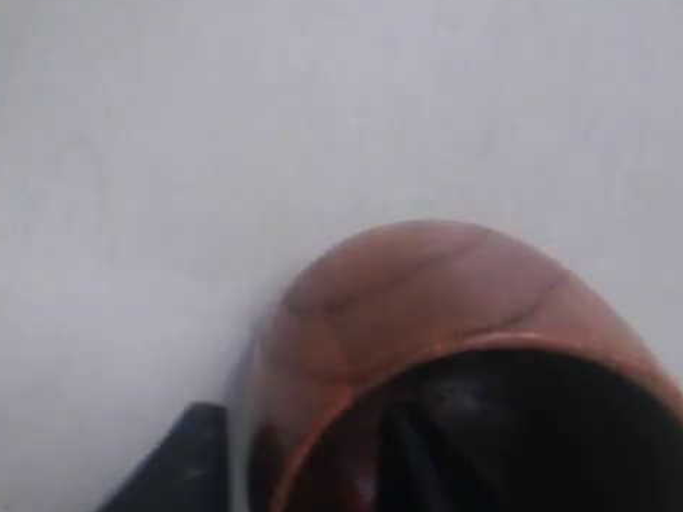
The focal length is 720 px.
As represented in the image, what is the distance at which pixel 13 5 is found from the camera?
0.495 feet

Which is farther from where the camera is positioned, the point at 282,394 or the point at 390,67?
the point at 390,67

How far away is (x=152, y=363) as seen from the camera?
0.559 feet

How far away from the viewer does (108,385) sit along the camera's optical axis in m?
0.17

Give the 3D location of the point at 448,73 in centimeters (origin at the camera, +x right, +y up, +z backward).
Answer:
(2.3, 4.0, -16.0)

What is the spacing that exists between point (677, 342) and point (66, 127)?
0.15m

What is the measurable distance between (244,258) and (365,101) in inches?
1.78

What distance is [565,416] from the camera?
0.14 meters

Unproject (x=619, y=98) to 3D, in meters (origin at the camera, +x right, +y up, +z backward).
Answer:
(0.062, 0.035, -0.164)

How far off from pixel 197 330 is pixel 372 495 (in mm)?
55

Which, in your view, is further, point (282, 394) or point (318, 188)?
point (318, 188)

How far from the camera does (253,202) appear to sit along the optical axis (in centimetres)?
16.3

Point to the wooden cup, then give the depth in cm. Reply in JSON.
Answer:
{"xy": [431, 295], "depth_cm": 10.5}

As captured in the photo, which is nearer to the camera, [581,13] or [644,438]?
[644,438]

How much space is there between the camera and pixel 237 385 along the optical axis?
17.3 cm

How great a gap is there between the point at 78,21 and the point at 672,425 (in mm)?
135

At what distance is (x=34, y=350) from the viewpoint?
16.8 centimetres

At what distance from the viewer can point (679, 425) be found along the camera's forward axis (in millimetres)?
99
